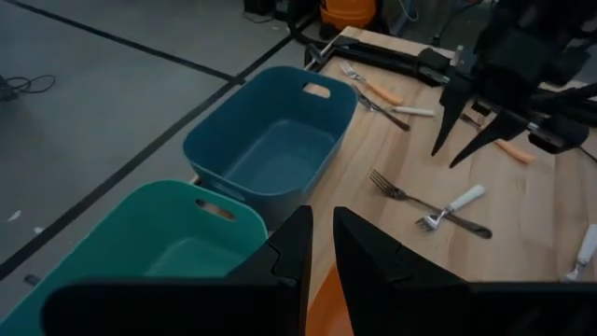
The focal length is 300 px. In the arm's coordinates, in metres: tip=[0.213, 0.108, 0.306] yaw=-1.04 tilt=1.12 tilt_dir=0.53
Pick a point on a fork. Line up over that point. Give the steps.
Fork: at (395, 192)
Going straight down, the gripper lands: below the picture
Gap right in the picture: about 0.149 m
Gap up in the picture: about 0.271 m
Picture right, in the arm's axes = (cos(yaw), sin(yaw)) = (cos(-1.04), sin(-1.04)) = (0.506, -0.862)
Picture up, in the arm's axes = (-sin(yaw), cos(yaw)) = (0.862, 0.506)
Move = gap right * picture right + gap up * picture up = 0.149 * (0.506, -0.862) + 0.271 * (0.862, 0.506) = (0.309, 0.009) m
Target = tip + move = (0.213, 0.108) + (0.309, 0.009) = (0.522, 0.117) m
Length of the move = sqrt(0.309^2 + 0.009^2) = 0.309 m
Lined up before the move (within 0.02 m)? 0.309 >= 0.02, so no
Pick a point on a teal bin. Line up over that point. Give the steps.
Teal bin: at (160, 238)
Going straight down, the gripper lands: below the picture
Gap right in the picture: about -0.206 m
Gap up in the picture: about 0.161 m
Picture right, in the arm's axes = (cos(yaw), sin(yaw)) = (cos(-1.04), sin(-1.04)) = (0.506, -0.862)
Picture up, in the arm's axes = (-sin(yaw), cos(yaw)) = (0.862, 0.506)
Move = gap right * picture right + gap up * picture up = -0.206 * (0.506, -0.862) + 0.161 * (0.862, 0.506) = (0.035, 0.259) m
Target = tip + move = (0.213, 0.108) + (0.035, 0.259) = (0.248, 0.367) m
Length of the move = sqrt(0.035^2 + 0.259^2) = 0.261 m
Lined up before the move (within 0.02 m)? 0.261 >= 0.02, so no
